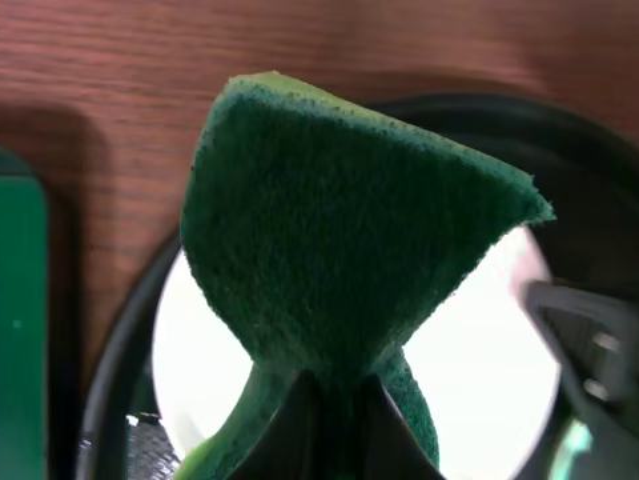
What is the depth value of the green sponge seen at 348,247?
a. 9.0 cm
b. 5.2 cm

a

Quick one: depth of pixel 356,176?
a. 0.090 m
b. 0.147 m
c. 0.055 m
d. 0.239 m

a

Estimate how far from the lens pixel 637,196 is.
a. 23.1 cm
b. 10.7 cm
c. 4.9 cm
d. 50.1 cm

a

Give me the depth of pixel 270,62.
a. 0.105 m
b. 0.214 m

b

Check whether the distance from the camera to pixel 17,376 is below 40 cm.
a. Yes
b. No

a

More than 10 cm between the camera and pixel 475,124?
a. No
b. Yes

b

